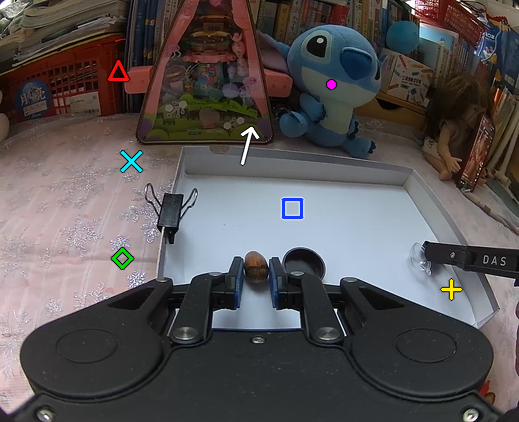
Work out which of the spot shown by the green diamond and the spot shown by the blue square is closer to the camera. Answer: the spot shown by the green diamond
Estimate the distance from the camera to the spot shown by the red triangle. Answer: 29.0 cm
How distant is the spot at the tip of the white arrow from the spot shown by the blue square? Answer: 13.4 cm
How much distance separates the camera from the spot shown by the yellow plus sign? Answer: 18.6 cm
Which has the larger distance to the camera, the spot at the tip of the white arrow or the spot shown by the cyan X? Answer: the spot at the tip of the white arrow
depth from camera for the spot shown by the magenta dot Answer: 27.7 cm
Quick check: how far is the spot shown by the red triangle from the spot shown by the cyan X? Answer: 18.0 cm
